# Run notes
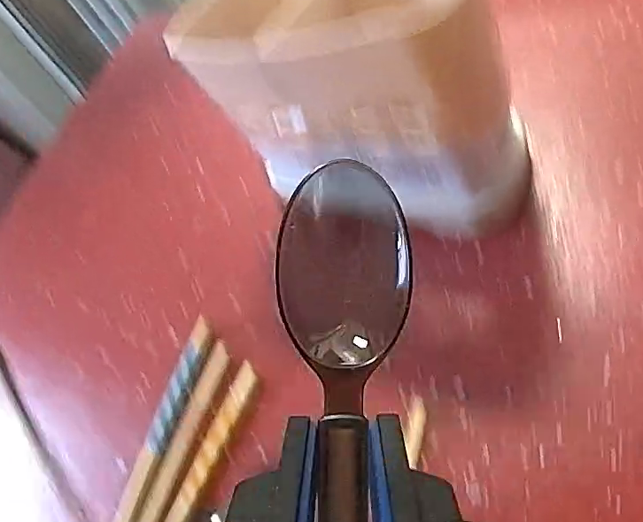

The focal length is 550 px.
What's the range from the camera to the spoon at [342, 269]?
Approx. 136 millimeters.

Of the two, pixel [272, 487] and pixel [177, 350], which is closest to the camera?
Pixel [272, 487].

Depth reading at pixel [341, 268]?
Approx. 136 millimeters.

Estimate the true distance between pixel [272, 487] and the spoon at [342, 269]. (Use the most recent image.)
Approx. 60 millimeters.

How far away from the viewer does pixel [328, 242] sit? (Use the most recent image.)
Approx. 139 millimeters.

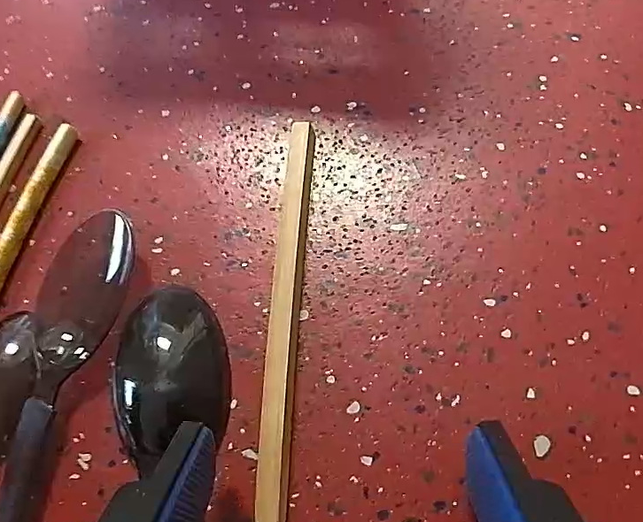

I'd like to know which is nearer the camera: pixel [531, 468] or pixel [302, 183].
Pixel [531, 468].

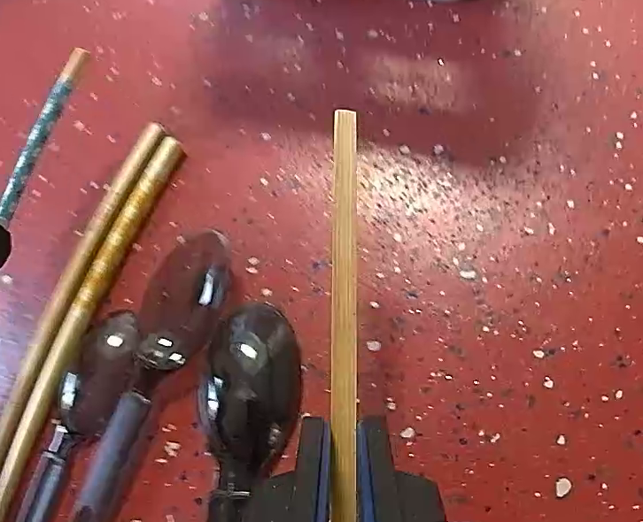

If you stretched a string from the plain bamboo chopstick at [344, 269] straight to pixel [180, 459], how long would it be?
Approx. 87 millimeters.

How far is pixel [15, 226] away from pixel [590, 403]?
Approx. 251 millimeters.

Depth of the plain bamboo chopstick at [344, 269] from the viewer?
Approx. 133 millimeters.

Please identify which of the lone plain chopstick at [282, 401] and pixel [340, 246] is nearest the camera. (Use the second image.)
The lone plain chopstick at [282, 401].

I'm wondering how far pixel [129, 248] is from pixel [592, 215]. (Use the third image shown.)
Approx. 170 millimeters.

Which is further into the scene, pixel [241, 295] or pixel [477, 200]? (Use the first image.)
Pixel [241, 295].

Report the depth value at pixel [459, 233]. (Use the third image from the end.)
Approx. 286 millimeters.

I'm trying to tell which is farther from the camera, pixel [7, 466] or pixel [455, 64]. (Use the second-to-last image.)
Pixel [455, 64].

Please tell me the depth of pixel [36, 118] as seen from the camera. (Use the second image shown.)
Approx. 197 millimeters.

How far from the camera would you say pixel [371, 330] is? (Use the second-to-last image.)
Approx. 141 millimeters.

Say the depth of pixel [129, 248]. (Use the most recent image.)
Approx. 207 millimeters.

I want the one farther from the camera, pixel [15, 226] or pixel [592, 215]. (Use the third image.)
Pixel [15, 226].

